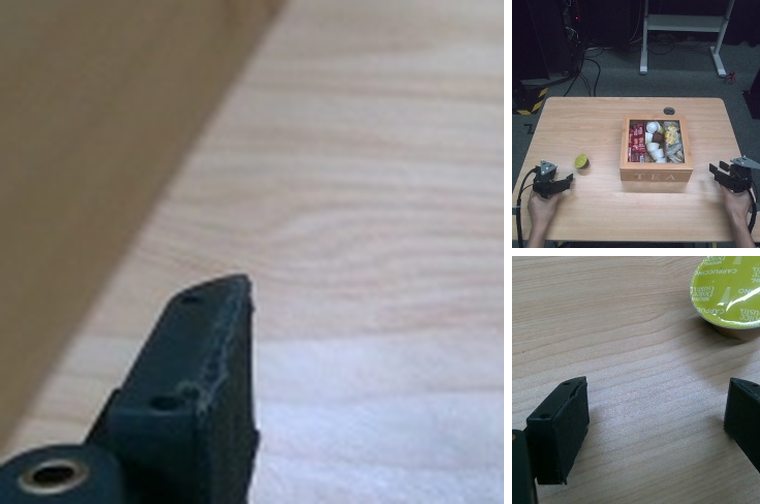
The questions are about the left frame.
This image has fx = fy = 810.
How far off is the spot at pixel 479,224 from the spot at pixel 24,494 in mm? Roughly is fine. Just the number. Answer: 139
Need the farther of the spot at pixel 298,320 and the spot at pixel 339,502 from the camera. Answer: spot at pixel 298,320
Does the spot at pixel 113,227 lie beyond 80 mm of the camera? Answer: yes
